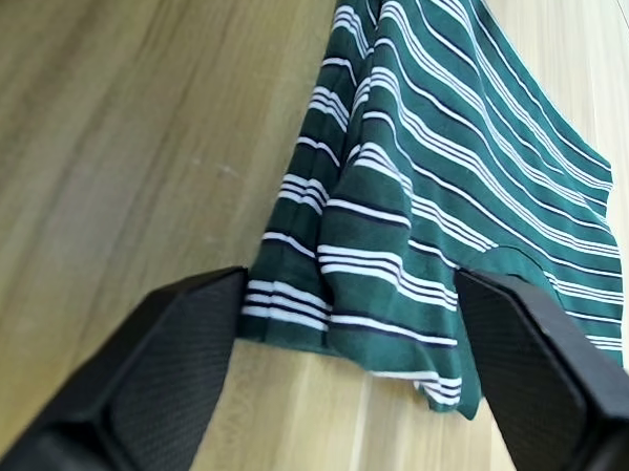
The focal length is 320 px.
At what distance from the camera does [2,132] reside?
0.283ft

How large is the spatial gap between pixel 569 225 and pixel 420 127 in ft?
0.57

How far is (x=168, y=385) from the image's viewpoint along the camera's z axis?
6.2 centimetres

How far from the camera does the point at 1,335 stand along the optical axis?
7.9 cm

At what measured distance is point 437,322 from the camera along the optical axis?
5.29 inches

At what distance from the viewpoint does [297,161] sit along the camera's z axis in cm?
12.0

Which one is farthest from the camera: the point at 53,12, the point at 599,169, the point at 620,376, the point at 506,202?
the point at 599,169

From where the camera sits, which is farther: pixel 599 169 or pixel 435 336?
pixel 599 169

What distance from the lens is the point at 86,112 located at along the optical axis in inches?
3.86

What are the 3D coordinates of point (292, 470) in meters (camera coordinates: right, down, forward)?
(-0.008, 0.082, 0.108)

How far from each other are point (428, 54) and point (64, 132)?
0.527 feet

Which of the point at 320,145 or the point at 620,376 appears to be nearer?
the point at 620,376

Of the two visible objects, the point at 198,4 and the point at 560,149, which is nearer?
the point at 198,4

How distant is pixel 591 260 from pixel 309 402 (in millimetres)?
262

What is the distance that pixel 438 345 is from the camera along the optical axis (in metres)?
0.13

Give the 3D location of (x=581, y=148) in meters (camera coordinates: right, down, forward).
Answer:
(0.232, -0.076, 0.276)

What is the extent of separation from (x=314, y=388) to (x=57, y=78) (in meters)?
0.13

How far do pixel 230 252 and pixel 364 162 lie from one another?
0.188 feet

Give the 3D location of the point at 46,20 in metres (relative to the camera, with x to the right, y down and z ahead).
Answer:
(-0.078, -0.062, 0.096)

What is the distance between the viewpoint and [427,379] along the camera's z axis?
12.6 centimetres

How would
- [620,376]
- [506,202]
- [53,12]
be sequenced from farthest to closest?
[506,202] → [53,12] → [620,376]

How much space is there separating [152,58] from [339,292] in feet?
0.33

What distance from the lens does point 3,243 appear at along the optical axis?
83 millimetres
